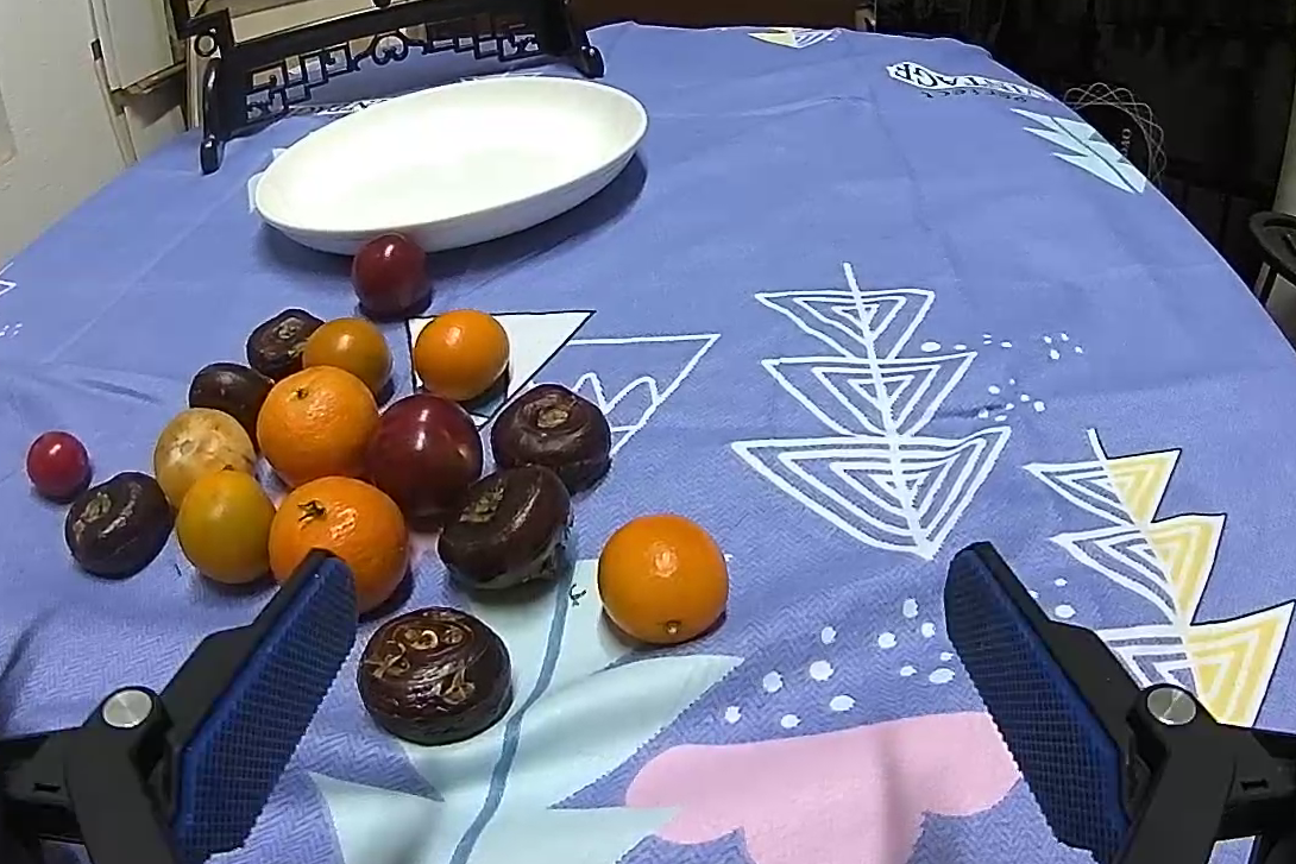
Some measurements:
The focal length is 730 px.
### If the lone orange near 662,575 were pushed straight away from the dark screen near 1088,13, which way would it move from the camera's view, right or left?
left

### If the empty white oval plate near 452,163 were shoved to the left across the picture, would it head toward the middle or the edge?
the edge

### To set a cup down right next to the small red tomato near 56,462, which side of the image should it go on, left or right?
left

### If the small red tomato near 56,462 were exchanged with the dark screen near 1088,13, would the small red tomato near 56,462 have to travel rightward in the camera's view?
yes

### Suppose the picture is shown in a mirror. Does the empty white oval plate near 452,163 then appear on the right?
yes

